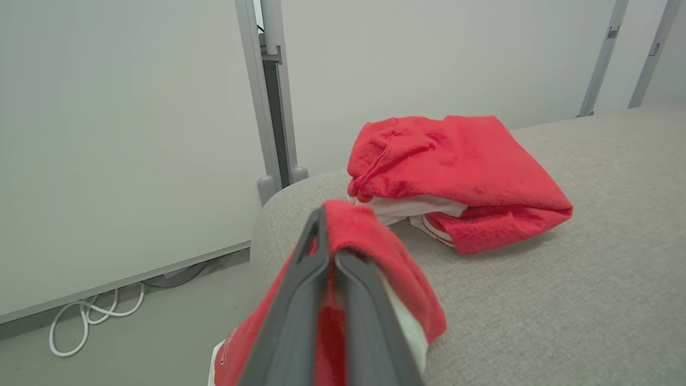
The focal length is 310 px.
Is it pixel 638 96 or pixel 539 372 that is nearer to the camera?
pixel 539 372

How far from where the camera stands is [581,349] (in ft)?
0.595

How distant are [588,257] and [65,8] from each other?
701mm

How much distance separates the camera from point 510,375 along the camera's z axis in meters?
0.174

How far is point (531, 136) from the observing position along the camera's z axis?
483 mm

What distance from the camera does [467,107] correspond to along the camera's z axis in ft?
2.769

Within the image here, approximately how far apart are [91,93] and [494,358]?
0.632 m

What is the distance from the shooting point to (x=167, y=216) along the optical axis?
61.1 cm

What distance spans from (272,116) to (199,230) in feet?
0.976

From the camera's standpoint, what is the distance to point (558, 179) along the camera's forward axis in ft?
1.166

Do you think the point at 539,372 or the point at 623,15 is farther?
the point at 623,15

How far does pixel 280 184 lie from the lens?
0.704 metres

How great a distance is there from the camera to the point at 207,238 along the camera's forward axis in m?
0.675

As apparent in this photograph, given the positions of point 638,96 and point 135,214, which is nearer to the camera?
point 135,214

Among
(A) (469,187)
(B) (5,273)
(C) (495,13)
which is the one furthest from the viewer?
(C) (495,13)

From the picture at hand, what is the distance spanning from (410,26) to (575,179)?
481mm

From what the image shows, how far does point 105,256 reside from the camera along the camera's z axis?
58.8 cm

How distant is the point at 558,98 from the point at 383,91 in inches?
27.08

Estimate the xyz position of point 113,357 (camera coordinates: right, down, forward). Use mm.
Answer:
(-449, 322, 553)

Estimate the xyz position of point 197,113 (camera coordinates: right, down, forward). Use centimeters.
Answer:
(-26.9, -14.7, 55.3)

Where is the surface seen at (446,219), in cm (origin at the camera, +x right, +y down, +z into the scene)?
(8.2, 2.1, 24.2)

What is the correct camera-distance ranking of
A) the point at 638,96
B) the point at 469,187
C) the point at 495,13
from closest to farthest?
the point at 469,187
the point at 495,13
the point at 638,96

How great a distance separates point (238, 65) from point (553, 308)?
573 mm
